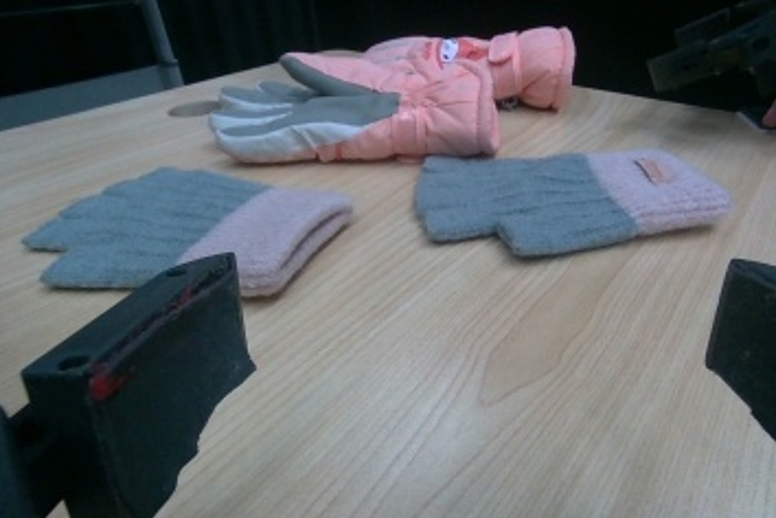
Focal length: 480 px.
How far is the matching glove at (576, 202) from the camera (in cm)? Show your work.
Actual span ~ 16.1 cm
Edge pixels: (417, 208), (728, 198)
Span in pixels = sqrt((728 - 417)**2 + (208 - 198)**2) = 311 px
Depth = focal length * actual span / span in pixels = 480 * 16.1 / 311 = 24.8 cm
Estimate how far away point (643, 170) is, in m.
0.28
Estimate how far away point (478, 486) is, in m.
0.14
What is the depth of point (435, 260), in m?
0.23
